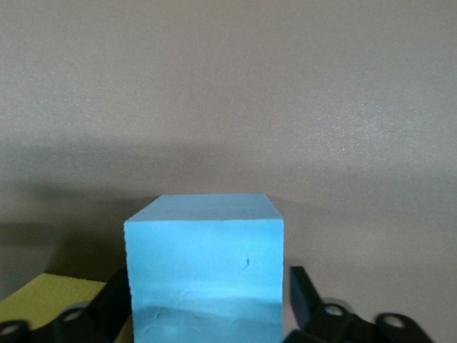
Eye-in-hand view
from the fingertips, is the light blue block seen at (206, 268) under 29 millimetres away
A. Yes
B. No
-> B
